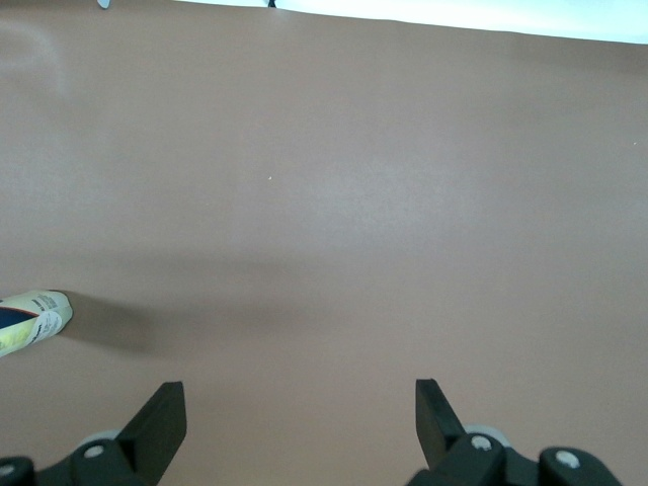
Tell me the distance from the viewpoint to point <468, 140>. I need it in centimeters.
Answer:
62.9 centimeters
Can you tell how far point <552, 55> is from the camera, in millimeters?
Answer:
624 millimeters
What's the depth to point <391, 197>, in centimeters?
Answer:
63.1 centimeters
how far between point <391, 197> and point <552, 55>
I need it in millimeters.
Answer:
347 millimeters
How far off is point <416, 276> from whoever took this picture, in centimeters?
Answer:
63.9 centimeters
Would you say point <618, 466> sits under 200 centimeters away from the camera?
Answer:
Yep
